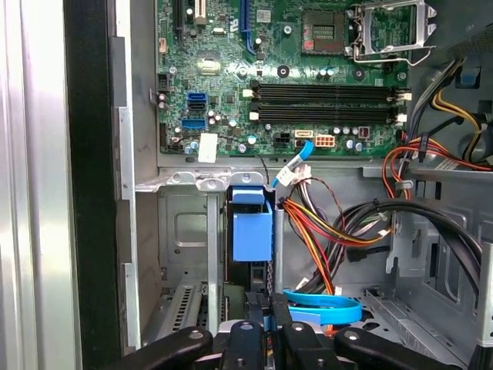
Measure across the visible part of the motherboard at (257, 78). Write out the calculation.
True span ≈ 24.4 cm
Edge pixels: (157, 78), (406, 78)
Apparent span = 406 - 157 = 249 px
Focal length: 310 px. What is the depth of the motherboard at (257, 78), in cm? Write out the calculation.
Distance = focal length × true span / apparent span = 310 × 24.4 / 249 = 30.4 cm
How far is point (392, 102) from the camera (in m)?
0.296
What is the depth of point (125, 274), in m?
0.154
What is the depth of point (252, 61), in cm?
29.4
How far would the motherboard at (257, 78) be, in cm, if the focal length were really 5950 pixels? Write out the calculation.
Distance = focal length × true span / apparent span = 5950 × 24.4 / 249 = 583.1 cm
